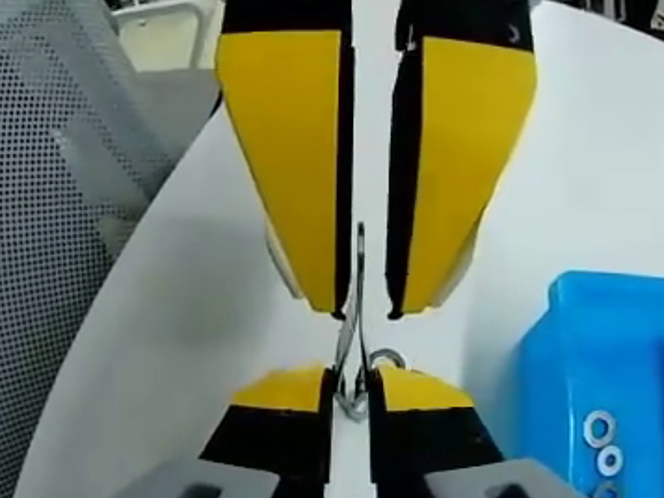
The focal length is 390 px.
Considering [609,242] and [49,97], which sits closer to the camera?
[49,97]

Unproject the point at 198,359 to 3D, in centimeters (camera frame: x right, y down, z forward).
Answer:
(-6.3, 5.3, 17.3)

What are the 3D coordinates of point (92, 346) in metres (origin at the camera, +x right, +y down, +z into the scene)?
(-0.122, 0.054, 0.171)

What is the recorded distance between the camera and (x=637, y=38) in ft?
1.47

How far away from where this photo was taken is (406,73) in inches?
2.35

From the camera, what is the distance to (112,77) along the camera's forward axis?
0.20m

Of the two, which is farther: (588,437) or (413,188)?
(588,437)

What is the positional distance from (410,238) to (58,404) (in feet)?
0.63

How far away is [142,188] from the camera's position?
24.8 cm

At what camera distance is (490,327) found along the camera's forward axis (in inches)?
7.17

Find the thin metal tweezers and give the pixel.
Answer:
(354, 316)

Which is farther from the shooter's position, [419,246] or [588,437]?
[588,437]

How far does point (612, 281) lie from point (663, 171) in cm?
22.0

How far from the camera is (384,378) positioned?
104 millimetres

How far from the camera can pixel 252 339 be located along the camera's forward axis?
0.591 feet

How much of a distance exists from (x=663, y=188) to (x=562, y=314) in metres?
0.23

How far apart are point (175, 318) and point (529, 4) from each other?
0.622 ft

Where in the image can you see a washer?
(385, 361)

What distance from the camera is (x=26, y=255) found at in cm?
17.7
